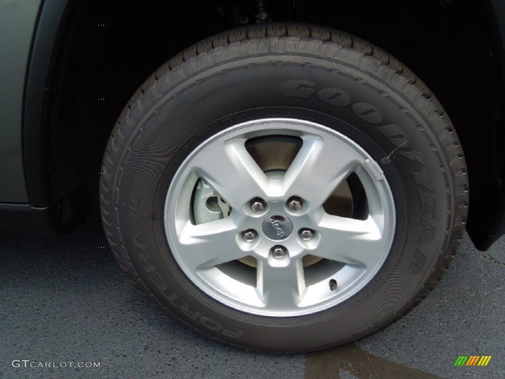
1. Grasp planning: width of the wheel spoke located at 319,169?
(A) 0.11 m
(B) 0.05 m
A
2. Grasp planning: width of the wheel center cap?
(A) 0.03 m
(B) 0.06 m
B
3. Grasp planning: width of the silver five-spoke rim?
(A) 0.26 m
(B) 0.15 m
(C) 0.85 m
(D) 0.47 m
D
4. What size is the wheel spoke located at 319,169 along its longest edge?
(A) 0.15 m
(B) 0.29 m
A
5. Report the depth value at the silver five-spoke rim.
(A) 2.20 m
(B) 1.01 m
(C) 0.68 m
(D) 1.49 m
D
